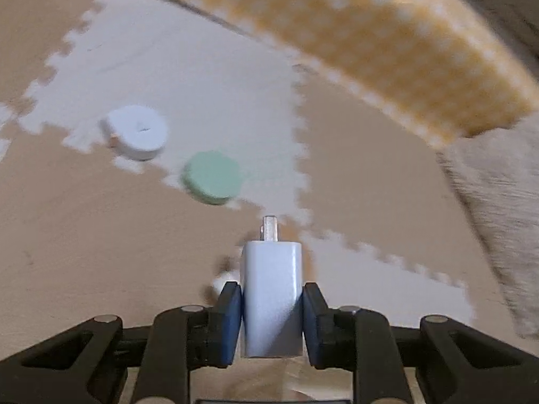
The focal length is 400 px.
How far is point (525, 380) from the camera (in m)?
0.057
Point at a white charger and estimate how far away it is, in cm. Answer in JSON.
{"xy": [271, 263], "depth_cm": 14.3}
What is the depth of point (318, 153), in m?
0.474
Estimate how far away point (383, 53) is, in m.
0.534
